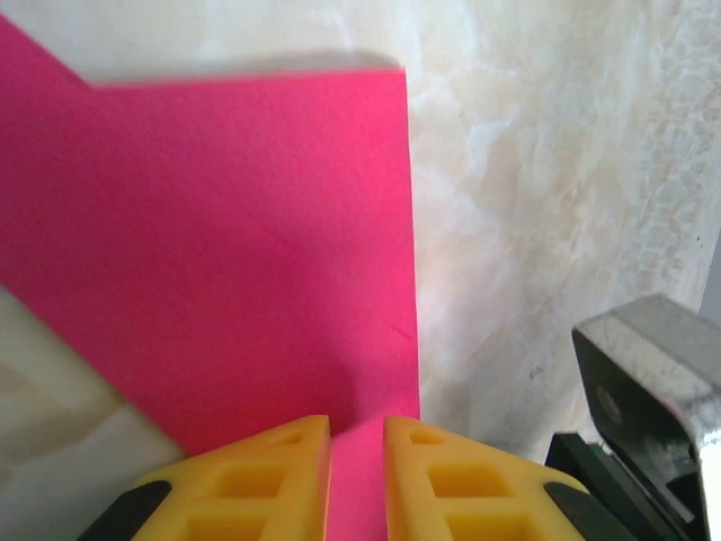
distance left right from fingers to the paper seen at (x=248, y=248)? Left by 18 mm.
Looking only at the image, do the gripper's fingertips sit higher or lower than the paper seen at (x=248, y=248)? Lower.
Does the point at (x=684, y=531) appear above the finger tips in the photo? No.
